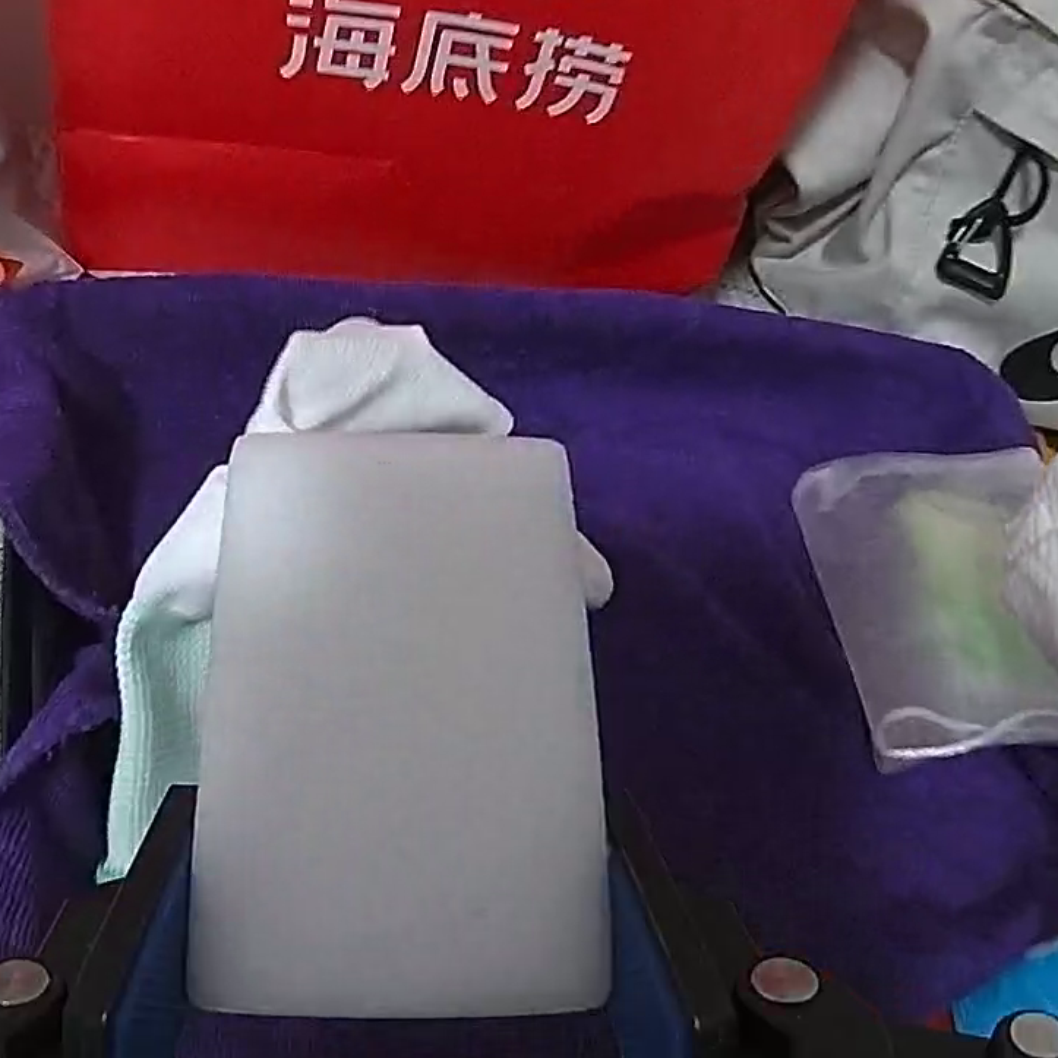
Between the purple towel at (89, 406) and the pale mint cloth at (375, 379), which is at greater depth? the purple towel
I'd like to know the width of the matt white foam block at (398, 848). Round it. around 5 centimetres
How far into the scene is the matt white foam block at (398, 848), counting from the camera? Round it. around 10 centimetres
Distance of the pale mint cloth at (375, 379) relative to the matt white foam block at (398, 848)? Round it. around 9 centimetres
